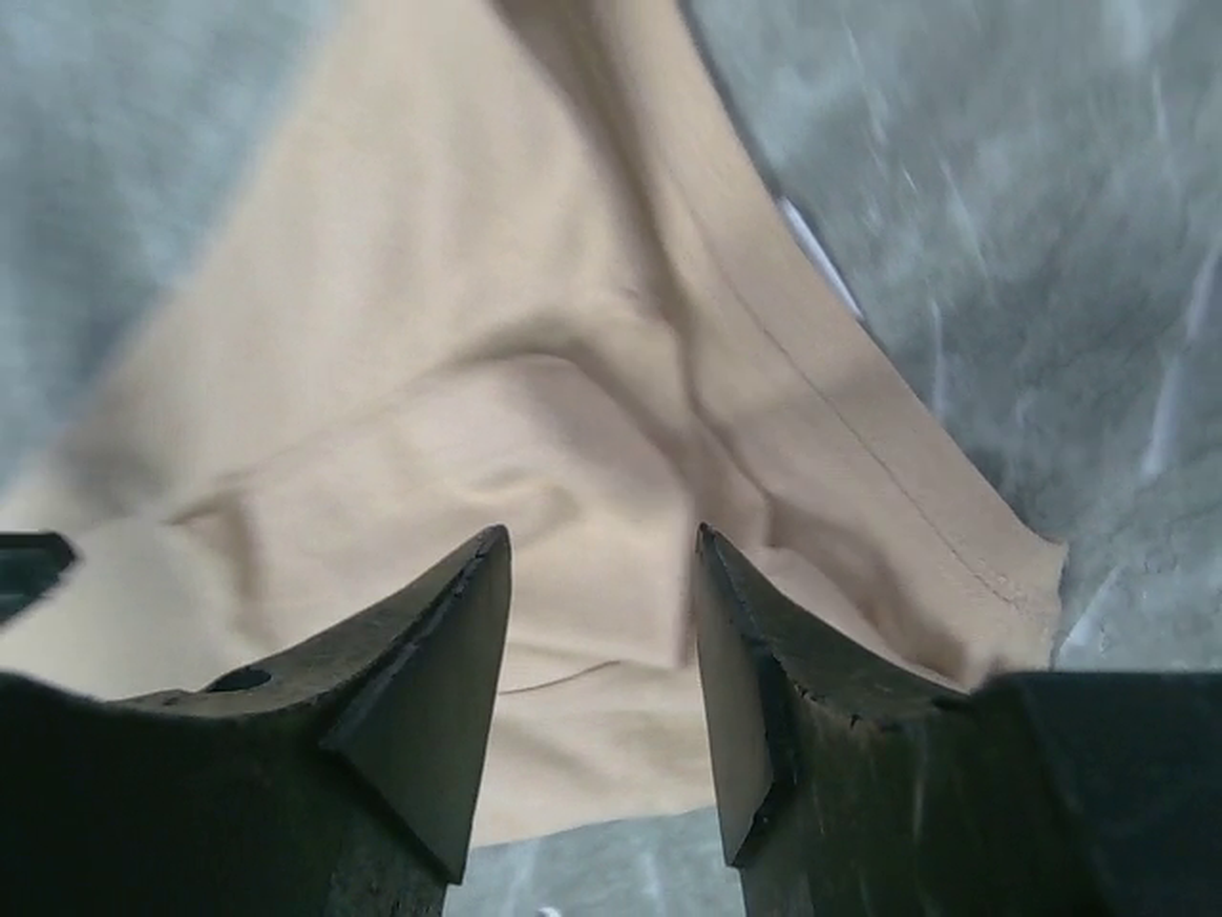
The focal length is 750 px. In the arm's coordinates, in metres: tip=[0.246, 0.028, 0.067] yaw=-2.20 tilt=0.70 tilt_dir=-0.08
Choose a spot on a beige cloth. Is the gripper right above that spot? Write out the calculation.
Beige cloth: pixel (503, 287)
Where the gripper would land: (693, 468)
Error right in the picture ~ -0.056 m
Error up in the picture ~ 0.045 m
Picture right, in the arm's axes = (cos(yaw), sin(yaw)) = (cos(-2.20), sin(-2.20)) = (-0.589, -0.808)
Picture up, in the arm's axes = (-sin(yaw), cos(yaw)) = (0.808, -0.589)
Move = error right * picture right + error up * picture up = -0.056 * (-0.589, -0.808) + 0.045 * (0.808, -0.589) = (0.069, 0.019) m
Goal = tip + move = (0.246, 0.028) + (0.069, 0.019) = (0.315, 0.047) m
Length of the move = sqrt(0.069**2 + 0.019**2) = 0.072 m
Lined up (within 0.02 m)? 0.072 >= 0.02, so no
